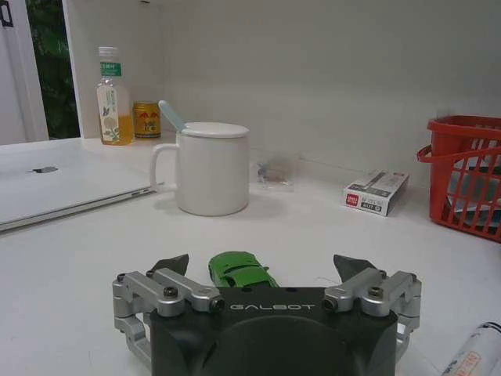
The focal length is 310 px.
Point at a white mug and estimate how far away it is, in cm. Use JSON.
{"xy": [210, 168], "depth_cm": 33.5}
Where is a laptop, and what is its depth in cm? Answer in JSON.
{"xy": [63, 180], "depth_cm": 41.1}
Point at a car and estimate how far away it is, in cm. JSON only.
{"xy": [240, 271], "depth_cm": 20.9}
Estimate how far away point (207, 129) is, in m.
0.337
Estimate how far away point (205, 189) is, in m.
0.342
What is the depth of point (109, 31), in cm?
72.5
